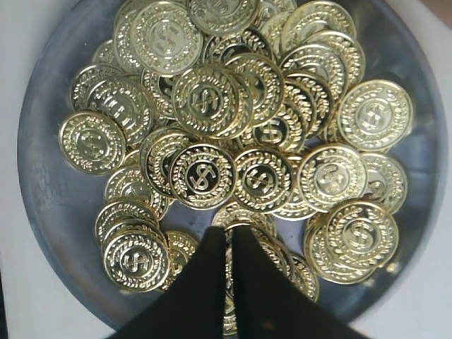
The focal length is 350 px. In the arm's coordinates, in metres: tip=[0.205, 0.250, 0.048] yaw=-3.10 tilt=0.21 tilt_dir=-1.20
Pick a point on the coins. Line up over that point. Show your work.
Coins: at (204, 176)
Where the gripper would land: (233, 208)
Offset right in the picture ≈ -0.013 m
Offset up in the picture ≈ 0.018 m
Picture right, in the arm's axes = (cos(yaw), sin(yaw)) = (cos(-3.10), sin(-3.10)) = (-0.999, -0.042)
Picture up, in the arm's axes = (-sin(yaw), cos(yaw)) = (0.042, -0.999)
Move = offset right × picture right + offset up × picture up = -0.013 × (-0.999, -0.042) + 0.018 × (0.042, -0.999) = (0.014, -0.017) m
Target = tip + move = (0.205, 0.250) + (0.014, -0.017) = (0.219, 0.233) m
Distance to move = √(0.014² + (-0.017)²) = 0.022 m
Lined up to begin with (within 0.02 m)? 0.022 ≥ 0.02, so no
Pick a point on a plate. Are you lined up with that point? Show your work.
Plate: at (57, 204)
Where the gripper would land: (233, 208)
Offset right in the picture ≈ -0.087 m
Offset up in the picture ≈ 0.000 m
Picture right, in the arm's axes = (cos(yaw), sin(yaw)) = (cos(-3.10), sin(-3.10)) = (-0.999, -0.042)
Picture up, in the arm's axes = (-sin(yaw), cos(yaw)) = (0.042, -0.999)
Move = offset right × picture right + offset up × picture up = -0.087 × (-0.999, -0.042) + 0.000 × (0.042, -0.999) = (0.087, 0.004) m
Target = tip + move = (0.205, 0.250) + (0.087, 0.004) = (0.292, 0.254) m
Distance to move = √(0.087² + 0.004²) = 0.087 m
Lined up (within 0.02 m)? 0.087 ≥ 0.02, so no
